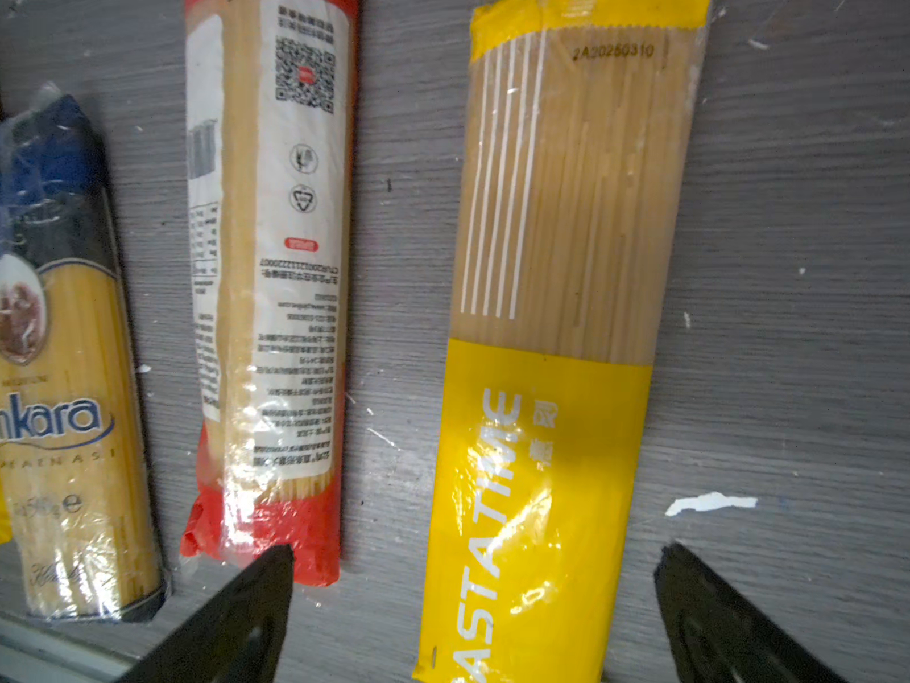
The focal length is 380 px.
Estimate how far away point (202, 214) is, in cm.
16.9
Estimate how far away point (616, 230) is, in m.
0.134
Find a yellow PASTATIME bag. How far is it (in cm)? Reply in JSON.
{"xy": [583, 72], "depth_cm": 13.3}
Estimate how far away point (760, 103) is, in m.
0.144
